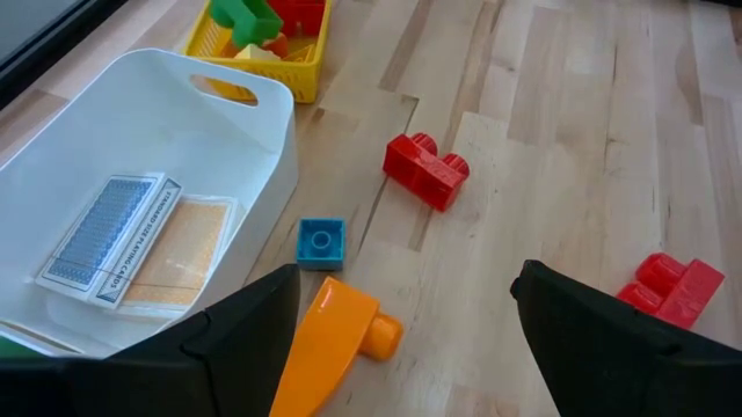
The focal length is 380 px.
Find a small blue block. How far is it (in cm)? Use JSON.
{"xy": [320, 243], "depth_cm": 26.7}
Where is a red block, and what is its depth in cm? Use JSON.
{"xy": [431, 175], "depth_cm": 28.1}
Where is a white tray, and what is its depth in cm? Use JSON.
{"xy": [140, 125], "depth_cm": 29.5}
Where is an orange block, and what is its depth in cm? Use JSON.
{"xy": [346, 328], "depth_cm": 22.4}
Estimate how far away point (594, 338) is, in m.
0.07
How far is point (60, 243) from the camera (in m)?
0.25
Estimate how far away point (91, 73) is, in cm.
36.9
